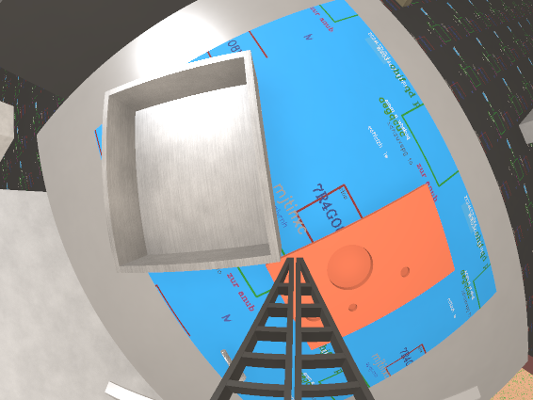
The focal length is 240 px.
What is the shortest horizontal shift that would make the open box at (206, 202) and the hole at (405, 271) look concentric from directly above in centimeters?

22.6

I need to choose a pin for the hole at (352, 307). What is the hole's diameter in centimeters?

0.9

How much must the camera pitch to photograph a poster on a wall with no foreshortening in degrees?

85

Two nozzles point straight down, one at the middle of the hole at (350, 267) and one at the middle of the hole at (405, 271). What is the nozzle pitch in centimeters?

5.8

